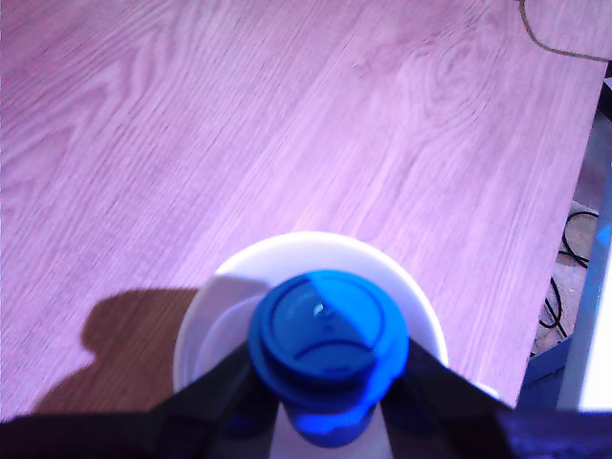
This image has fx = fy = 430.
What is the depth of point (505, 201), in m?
0.253
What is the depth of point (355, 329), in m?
0.085
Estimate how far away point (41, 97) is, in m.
0.259
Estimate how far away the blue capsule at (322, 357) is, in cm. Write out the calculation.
Actual size ≈ 3.0 cm
Opposite edges: (274, 391), (397, 306)
Size in the image = √((397 - 274)² + (391 - 306)²) = 150 px
Depth = focal length × actual size / size in the image = 430 × 3.0 / 150 = 8.6 cm
